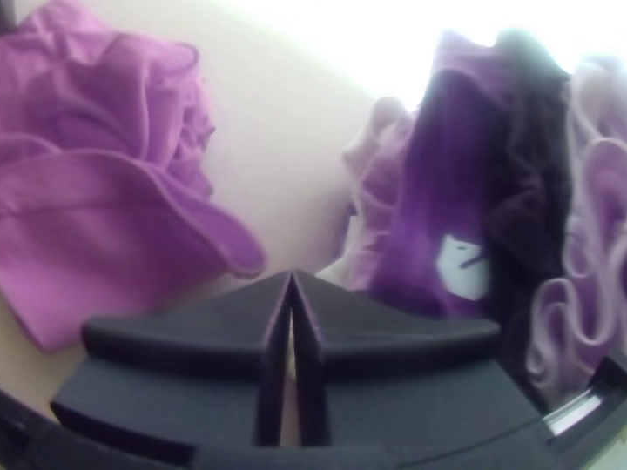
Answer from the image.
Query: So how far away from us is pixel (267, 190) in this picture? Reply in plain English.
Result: The estimated depth of pixel (267, 190) from the camera is 21.0 cm.
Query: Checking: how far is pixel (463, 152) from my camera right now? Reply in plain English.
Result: Seen from the camera, pixel (463, 152) lies at a depth of 13.4 cm.
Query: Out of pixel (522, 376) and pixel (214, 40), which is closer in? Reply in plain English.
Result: Of pixel (522, 376) and pixel (214, 40), the one in front from the camera's view is pixel (522, 376).
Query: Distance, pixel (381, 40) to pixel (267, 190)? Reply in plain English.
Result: The actual distance between pixel (381, 40) and pixel (267, 190) is close to 33.0 cm.
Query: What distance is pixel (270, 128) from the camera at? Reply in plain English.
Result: Relative to the camera, pixel (270, 128) sits at a depth of 23.0 cm.
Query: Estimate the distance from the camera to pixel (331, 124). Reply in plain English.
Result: The depth of pixel (331, 124) is 26.3 cm.
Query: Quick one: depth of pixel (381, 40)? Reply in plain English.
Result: The scene depth at pixel (381, 40) is 36.9 cm.
